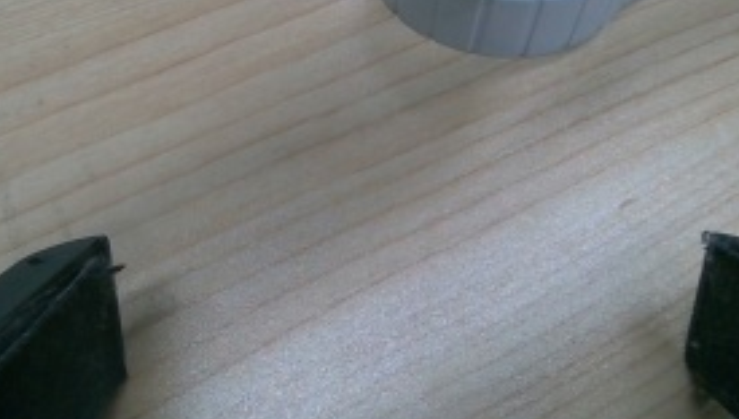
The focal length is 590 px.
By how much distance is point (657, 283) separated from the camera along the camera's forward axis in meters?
0.103

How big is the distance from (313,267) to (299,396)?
0.072ft

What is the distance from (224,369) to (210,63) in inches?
2.55

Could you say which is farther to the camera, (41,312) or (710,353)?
(710,353)

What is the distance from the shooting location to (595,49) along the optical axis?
0.127m

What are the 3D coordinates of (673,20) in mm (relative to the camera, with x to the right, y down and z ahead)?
(67, -42, 132)

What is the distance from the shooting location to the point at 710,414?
0.092 m

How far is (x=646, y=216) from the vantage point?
0.109 metres

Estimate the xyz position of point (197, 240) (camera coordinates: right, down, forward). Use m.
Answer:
(-0.031, 0.006, 0.103)

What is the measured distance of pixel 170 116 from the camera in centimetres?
11.6

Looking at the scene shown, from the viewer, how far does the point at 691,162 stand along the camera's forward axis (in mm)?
115

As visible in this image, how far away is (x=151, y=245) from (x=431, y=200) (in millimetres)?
51

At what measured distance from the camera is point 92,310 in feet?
0.251

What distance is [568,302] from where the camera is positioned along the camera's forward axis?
0.100 metres

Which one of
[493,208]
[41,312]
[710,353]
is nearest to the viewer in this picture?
[41,312]

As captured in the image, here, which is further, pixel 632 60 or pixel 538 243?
pixel 632 60

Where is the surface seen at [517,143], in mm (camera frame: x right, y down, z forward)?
(29, -13, 115)

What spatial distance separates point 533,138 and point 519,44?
0.070 feet

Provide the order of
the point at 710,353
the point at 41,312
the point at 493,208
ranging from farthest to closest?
1. the point at 493,208
2. the point at 710,353
3. the point at 41,312

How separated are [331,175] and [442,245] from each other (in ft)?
0.080

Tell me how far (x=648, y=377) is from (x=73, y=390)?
86mm

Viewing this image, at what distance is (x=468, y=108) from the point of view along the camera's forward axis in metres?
0.119

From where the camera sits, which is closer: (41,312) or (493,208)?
(41,312)
